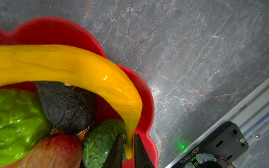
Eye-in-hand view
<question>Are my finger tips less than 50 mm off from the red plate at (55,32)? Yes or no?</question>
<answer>No.</answer>
